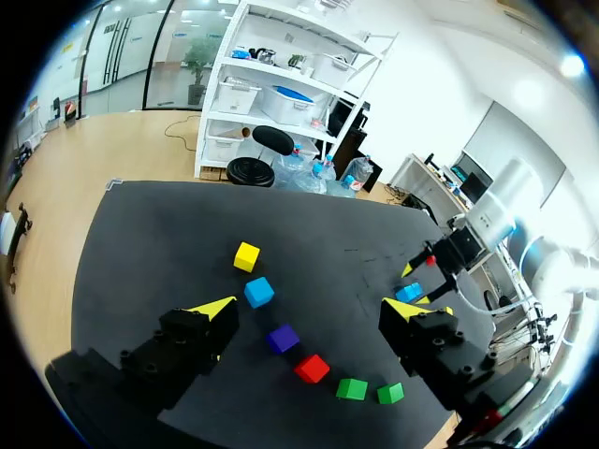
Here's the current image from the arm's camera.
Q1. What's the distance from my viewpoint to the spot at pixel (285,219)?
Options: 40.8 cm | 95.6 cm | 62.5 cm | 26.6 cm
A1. 40.8 cm

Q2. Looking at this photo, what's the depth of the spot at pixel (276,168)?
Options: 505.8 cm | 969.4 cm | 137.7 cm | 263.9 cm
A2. 137.7 cm

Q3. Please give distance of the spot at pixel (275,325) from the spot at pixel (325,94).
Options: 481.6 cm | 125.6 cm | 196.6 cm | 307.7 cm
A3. 196.6 cm

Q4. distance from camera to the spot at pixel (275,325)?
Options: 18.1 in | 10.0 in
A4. 10.0 in

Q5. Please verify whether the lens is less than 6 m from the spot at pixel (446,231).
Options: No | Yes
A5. Yes

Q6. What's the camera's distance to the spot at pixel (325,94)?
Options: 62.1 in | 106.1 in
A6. 62.1 in

